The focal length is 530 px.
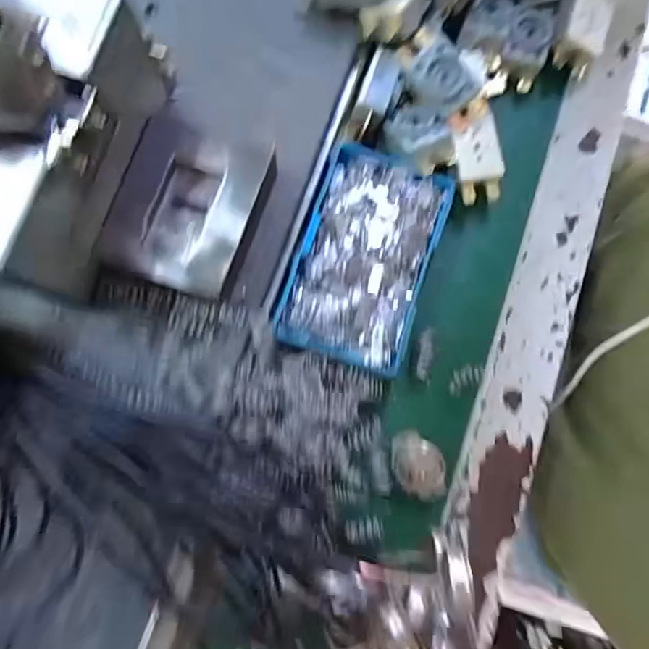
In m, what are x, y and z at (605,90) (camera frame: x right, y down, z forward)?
(0.175, -0.146, 0.326)

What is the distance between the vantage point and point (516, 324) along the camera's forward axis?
30.6cm

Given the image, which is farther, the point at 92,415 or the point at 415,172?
the point at 415,172

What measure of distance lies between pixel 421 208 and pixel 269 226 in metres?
0.09

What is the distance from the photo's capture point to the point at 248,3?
29.8 cm

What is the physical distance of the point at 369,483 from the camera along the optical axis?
11.24 inches

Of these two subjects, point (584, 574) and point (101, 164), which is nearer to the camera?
point (101, 164)

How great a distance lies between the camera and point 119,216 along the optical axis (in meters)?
0.25

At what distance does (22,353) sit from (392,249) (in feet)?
0.66

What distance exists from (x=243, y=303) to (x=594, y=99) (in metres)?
0.25

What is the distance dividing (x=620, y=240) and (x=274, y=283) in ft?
0.70

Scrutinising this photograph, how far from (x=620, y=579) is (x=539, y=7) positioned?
334mm

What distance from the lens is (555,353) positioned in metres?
0.30

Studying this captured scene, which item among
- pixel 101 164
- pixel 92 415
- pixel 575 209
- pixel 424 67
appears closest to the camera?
pixel 101 164

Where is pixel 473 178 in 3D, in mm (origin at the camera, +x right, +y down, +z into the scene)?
(85, -84, 301)

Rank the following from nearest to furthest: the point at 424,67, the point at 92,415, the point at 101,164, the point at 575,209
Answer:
the point at 101,164 < the point at 92,415 < the point at 424,67 < the point at 575,209

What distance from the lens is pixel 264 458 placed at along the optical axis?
0.27 meters

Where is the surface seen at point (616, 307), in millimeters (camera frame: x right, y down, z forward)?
(179, -11, 328)

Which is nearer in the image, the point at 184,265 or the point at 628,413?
the point at 184,265

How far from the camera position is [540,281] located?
0.31m

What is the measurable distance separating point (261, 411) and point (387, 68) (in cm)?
20.4

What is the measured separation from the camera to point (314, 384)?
27.8cm

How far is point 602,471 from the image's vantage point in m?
0.31
